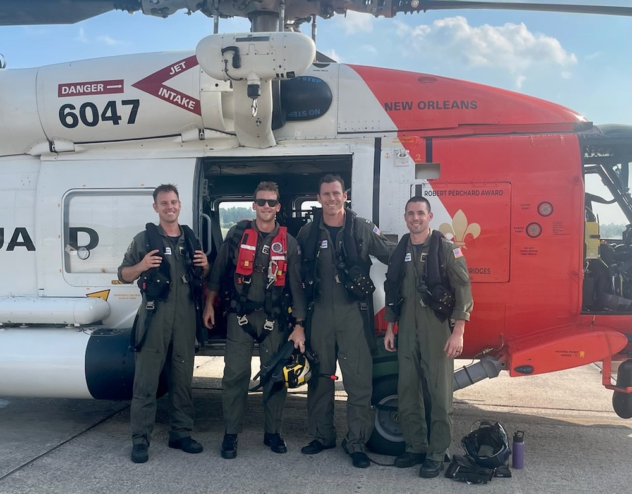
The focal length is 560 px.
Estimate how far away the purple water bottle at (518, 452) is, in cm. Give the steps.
Edges: (518, 430), (518, 469)
Real size ≈ 28.9 cm
Size in pixels = 469 - 430 = 39 px
Depth = focal length · real size / size in pixels = 560 · 28.9 / 39 = 415.0 cm
